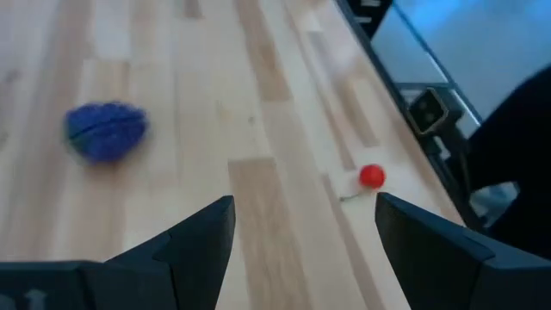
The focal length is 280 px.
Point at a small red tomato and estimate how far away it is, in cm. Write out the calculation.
Location: (372, 173)
Endpoints: (359, 176), (385, 176)
Size in the image = 385 - 359 = 26 px
Physical size ≈ 2.4 cm
Distance from the camera = focal length * physical size / size in the image = 280 * 2.4 / 26 = 25.8 cm
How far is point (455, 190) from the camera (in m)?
0.308
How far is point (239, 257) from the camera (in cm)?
22.3
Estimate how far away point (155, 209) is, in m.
0.230
